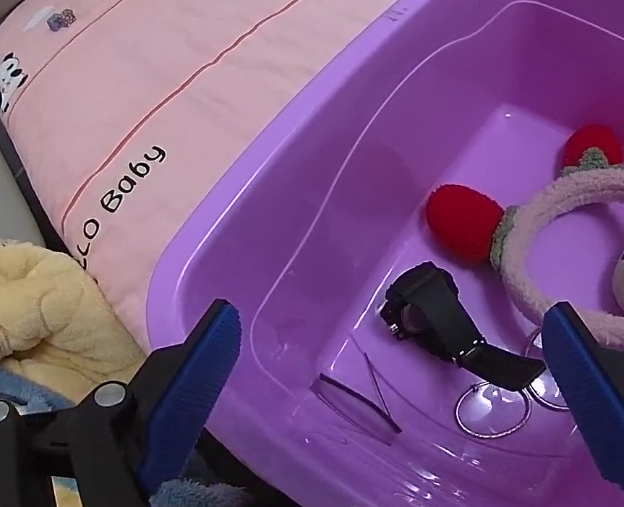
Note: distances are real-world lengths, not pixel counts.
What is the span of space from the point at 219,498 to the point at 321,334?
156 millimetres

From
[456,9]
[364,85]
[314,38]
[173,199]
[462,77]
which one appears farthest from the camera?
[314,38]

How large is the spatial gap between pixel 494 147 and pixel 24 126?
1.892ft

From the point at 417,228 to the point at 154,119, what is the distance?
0.297m

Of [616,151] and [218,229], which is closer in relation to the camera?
[218,229]

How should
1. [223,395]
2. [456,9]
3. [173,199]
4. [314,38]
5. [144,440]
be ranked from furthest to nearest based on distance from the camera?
[314,38], [173,199], [456,9], [223,395], [144,440]

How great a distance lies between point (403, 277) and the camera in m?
0.277

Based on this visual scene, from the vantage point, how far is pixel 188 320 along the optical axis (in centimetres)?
15.7

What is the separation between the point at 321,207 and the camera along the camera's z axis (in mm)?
223

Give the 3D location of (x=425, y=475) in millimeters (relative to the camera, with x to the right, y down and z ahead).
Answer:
(70, 155, 271)

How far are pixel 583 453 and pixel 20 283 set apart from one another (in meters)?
0.483

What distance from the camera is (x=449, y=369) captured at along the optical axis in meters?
0.302

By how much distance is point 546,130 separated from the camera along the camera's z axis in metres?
0.355

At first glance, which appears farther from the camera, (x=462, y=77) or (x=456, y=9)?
(x=462, y=77)

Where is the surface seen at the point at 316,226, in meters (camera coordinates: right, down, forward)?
(0.002, -0.014, 0.227)

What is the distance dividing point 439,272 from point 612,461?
205 millimetres

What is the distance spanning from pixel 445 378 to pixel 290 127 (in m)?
0.214

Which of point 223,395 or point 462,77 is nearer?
point 223,395

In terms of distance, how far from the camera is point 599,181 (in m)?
0.285

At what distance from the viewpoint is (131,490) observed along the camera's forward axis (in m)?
0.061

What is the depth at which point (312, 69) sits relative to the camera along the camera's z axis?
428mm

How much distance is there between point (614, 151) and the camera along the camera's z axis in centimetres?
30.2

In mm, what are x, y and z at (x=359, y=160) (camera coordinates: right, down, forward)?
(25, -49, 231)
